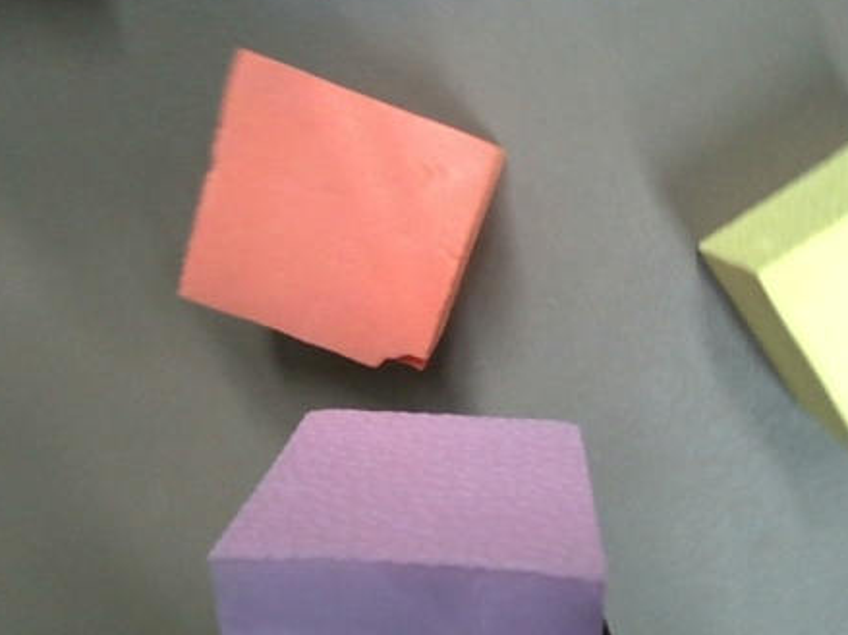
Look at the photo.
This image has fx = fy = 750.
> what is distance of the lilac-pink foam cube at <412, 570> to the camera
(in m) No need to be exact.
0.11 meters
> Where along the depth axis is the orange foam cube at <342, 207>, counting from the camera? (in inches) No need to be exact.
7 inches
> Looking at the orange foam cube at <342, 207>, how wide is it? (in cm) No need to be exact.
6 centimeters
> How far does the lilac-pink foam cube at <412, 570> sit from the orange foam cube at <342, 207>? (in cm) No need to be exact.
9 centimeters
